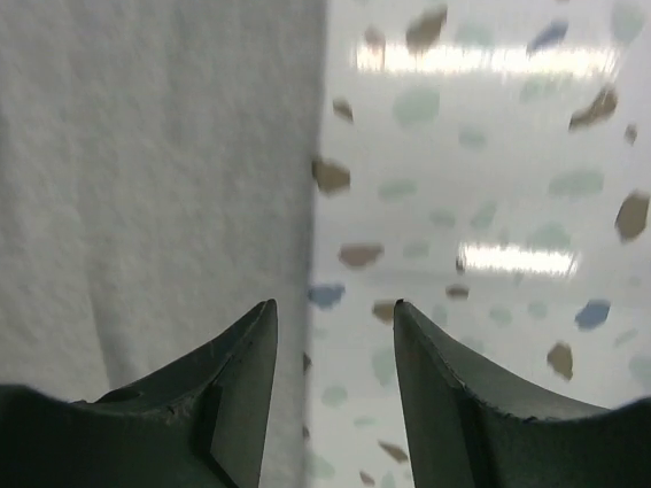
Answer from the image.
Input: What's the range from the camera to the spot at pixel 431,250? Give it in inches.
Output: Close to 8.0 inches.
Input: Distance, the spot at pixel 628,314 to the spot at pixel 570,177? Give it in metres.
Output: They're about 0.068 metres apart.
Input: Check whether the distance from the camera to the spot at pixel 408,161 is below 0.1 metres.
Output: no
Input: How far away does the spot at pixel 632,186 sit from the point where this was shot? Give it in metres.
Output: About 0.180 metres.
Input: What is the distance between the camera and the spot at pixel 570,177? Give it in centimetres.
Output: It's roughly 18.3 centimetres from the lens.
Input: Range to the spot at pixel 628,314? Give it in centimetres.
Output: Somewhere near 19.3 centimetres.
